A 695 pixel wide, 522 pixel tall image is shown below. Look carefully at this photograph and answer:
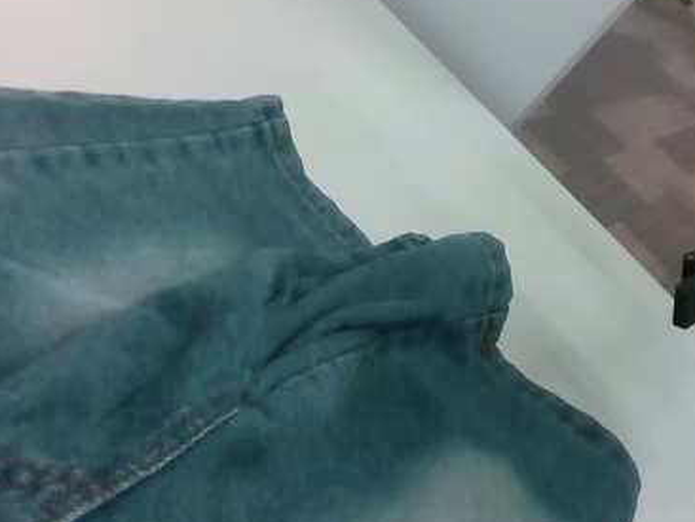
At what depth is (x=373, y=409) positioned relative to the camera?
453 millimetres

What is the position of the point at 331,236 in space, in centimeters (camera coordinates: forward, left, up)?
(57.0, 0.8, 1.2)

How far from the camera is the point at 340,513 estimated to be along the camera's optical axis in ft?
1.321

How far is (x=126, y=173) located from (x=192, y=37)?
180 mm

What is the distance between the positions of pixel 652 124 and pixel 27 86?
4.271 m

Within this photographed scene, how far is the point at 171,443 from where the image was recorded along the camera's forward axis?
334mm

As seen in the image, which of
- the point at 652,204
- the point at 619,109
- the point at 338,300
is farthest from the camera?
the point at 619,109

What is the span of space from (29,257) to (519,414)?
0.230 m

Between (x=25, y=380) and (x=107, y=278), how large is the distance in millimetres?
122

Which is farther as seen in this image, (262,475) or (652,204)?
(652,204)

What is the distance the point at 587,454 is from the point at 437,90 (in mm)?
397

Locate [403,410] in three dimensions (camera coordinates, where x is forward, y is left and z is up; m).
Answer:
(0.468, -0.023, -0.061)

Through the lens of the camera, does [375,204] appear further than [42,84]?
Yes

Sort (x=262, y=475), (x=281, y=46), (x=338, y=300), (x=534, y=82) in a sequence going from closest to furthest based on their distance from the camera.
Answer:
(x=262, y=475), (x=338, y=300), (x=281, y=46), (x=534, y=82)

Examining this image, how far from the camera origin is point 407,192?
0.682 m

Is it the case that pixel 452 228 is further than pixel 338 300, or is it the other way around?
pixel 452 228

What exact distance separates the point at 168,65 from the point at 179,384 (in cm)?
28.6

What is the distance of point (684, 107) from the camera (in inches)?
203.75

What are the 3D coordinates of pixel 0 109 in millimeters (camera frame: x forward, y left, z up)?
(447, 131, 57)

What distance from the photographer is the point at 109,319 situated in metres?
0.364

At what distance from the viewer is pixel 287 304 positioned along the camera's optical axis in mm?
448

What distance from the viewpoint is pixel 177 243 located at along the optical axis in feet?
1.562

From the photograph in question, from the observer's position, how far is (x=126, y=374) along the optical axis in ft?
1.152
